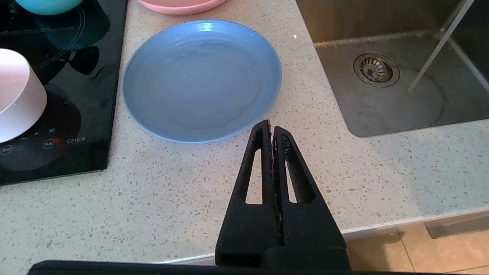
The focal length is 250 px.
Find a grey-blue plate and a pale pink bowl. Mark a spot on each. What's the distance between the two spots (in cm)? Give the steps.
Grey-blue plate: at (201, 80), depth ≈ 36.0 cm
Pale pink bowl: at (17, 99), depth ≈ 29.0 cm
Gap across the image ≈ 21.0 cm
Depth gap = 36.0 - 29.0 = 7.0 cm
Total distance = sqrt(gap across the image^2 + depth gap^2) = sqrt(21.0^2 + 7.0^2) = 22.1 cm
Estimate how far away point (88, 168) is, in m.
0.295
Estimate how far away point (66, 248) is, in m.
0.256
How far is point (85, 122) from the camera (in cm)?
32.8
